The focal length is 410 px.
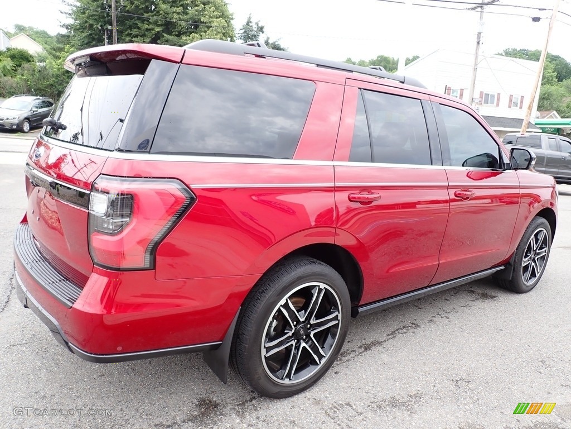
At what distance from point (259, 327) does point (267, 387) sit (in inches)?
15.5

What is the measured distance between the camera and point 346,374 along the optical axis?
8.82 feet

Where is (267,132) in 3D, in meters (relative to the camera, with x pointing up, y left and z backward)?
(0.44, 0.09, -2.19)

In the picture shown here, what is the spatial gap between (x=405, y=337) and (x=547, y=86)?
77528 mm

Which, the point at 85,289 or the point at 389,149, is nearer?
the point at 85,289

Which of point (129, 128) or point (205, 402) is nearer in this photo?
point (129, 128)

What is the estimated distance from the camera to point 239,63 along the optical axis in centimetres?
215

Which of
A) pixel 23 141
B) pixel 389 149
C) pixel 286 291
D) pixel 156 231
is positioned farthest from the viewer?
pixel 23 141

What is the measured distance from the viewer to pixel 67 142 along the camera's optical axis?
2244 millimetres

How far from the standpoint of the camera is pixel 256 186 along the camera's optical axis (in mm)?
2037

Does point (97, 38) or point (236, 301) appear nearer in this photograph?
point (236, 301)

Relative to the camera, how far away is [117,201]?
1.74 meters

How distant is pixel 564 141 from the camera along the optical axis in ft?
47.1

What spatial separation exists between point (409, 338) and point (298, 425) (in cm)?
138

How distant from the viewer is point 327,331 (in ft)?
8.50

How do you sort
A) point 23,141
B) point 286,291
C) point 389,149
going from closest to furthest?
point 286,291
point 389,149
point 23,141

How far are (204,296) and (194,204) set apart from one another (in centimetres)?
45

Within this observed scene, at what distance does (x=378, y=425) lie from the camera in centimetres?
223

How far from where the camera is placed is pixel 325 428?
2.17m

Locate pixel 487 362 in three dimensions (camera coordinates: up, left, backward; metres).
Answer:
(-1.06, -1.45, -2.94)

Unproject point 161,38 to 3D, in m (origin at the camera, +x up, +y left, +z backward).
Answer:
(13.85, 9.80, -32.31)

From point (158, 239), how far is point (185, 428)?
1.04 m

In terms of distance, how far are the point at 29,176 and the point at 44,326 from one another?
1.22 m
